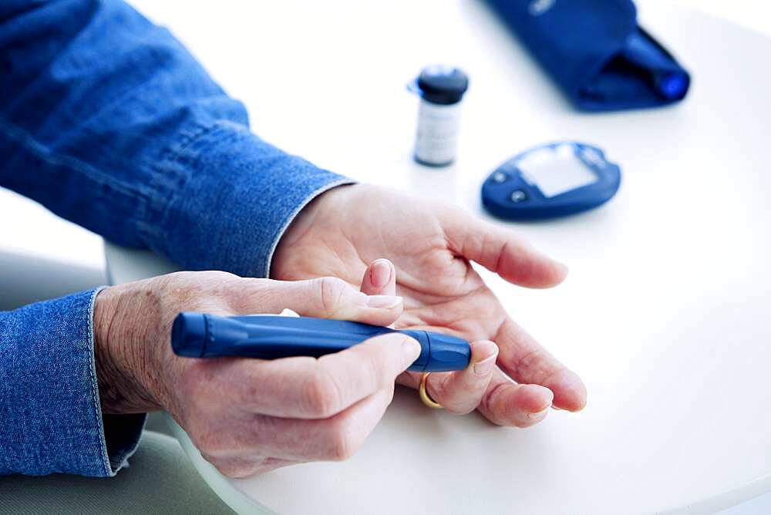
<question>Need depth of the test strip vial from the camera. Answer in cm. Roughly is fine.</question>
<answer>64 centimeters.</answer>
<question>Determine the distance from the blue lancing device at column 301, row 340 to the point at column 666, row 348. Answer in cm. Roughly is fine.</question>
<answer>18 centimeters.</answer>
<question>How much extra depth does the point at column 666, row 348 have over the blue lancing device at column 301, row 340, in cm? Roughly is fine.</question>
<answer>10 centimeters.</answer>
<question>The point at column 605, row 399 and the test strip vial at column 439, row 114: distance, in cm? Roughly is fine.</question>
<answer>18 centimeters.</answer>
